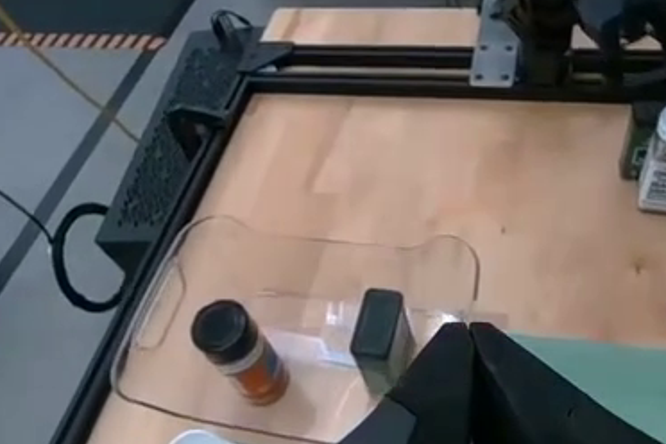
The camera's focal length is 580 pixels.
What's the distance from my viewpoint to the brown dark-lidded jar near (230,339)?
Somewhere near 42.2 cm.

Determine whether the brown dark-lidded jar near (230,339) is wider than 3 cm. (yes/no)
Yes.

